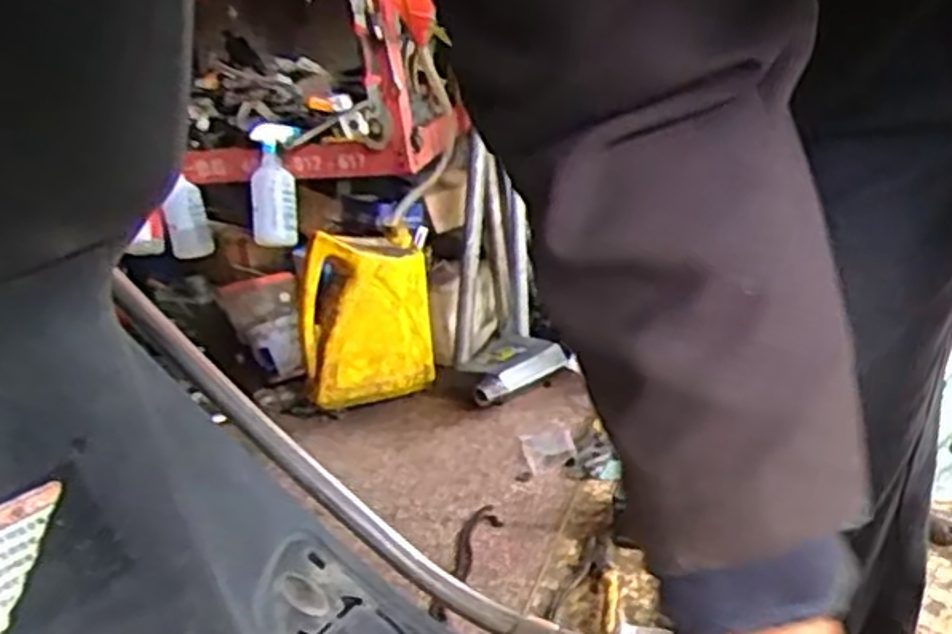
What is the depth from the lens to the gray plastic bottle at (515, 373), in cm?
160.8
